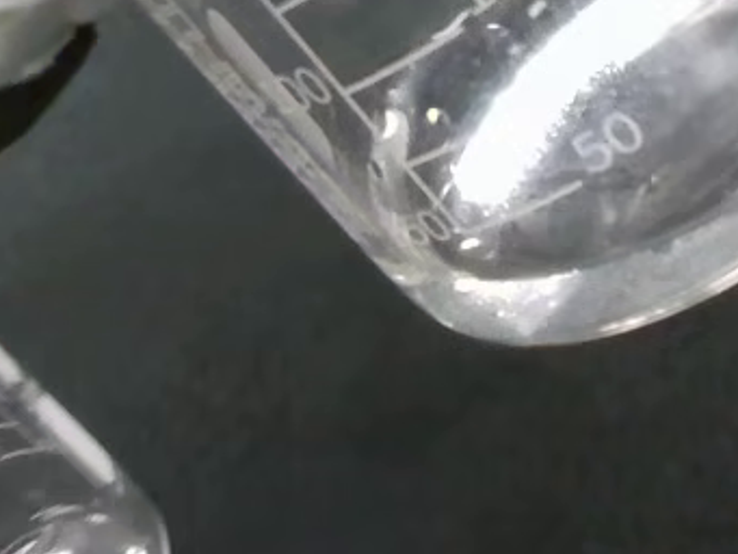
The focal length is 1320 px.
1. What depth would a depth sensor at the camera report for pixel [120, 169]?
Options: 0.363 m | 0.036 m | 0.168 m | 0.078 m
0.363 m
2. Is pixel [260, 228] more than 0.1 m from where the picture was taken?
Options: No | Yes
Yes
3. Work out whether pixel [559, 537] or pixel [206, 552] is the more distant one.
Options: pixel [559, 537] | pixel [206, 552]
pixel [206, 552]
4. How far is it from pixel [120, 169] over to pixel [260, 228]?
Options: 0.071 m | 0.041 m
0.071 m
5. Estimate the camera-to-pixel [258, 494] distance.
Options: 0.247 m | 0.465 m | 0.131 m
0.247 m
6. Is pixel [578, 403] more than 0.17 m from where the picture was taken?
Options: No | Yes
Yes
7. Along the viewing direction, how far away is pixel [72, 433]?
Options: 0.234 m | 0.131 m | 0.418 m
0.234 m
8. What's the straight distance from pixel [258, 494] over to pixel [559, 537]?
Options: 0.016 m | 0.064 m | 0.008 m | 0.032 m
0.064 m
